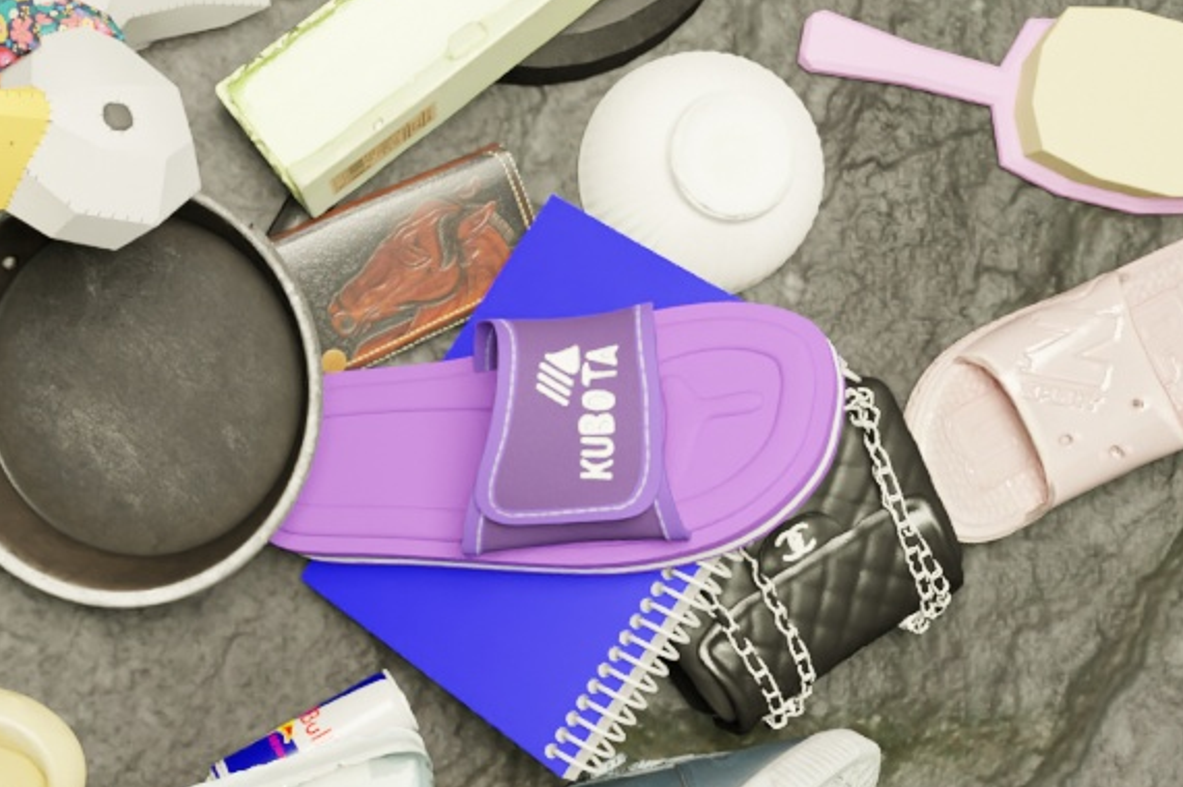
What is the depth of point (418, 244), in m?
0.864
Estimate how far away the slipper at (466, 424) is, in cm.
78.4
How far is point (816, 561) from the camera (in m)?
0.802
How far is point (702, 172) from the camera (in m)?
0.855
